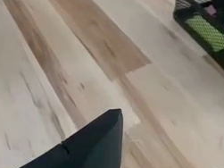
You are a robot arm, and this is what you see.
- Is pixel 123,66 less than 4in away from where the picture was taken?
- no
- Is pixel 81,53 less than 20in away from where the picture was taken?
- yes
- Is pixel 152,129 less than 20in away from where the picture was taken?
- yes
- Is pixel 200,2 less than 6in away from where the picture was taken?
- no
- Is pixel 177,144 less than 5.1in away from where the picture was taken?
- no
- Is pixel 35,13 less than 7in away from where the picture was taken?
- no
